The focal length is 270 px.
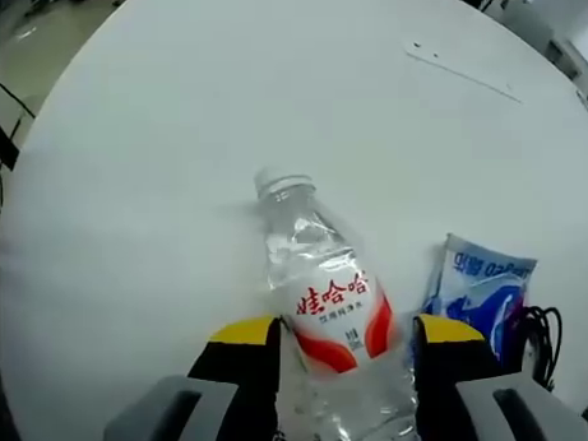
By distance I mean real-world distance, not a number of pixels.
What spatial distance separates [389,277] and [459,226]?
8.9cm

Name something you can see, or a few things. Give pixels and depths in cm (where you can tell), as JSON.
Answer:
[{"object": "thin pale strip", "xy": [459, 73], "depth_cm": 31.4}, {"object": "black cable coil", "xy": [545, 333]}, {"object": "blue snack packet", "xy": [481, 286], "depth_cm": 14.6}, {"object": "clear plastic water bottle", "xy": [328, 324]}]

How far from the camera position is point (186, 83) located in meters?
0.217

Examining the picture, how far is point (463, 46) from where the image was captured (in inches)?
14.49

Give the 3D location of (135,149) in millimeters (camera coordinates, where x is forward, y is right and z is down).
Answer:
(186, -130, -52)

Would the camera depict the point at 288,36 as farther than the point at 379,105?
Yes

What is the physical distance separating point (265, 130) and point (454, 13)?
0.687 metres

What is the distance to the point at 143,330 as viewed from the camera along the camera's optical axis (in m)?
0.144

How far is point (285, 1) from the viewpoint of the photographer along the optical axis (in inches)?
11.90

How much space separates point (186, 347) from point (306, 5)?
42.9cm

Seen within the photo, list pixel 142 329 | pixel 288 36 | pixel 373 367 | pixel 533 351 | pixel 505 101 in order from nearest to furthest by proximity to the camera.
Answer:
pixel 373 367 → pixel 142 329 → pixel 533 351 → pixel 288 36 → pixel 505 101

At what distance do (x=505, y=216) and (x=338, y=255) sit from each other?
0.756 ft

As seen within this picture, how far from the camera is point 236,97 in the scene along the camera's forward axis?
0.717 feet

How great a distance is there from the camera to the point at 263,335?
0.311 ft

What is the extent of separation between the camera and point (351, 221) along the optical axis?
0.634ft

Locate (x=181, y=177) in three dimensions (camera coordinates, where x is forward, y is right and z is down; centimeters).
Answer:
(18.5, -8.3, -2.9)

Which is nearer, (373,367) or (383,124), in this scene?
(373,367)

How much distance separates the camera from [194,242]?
170 millimetres
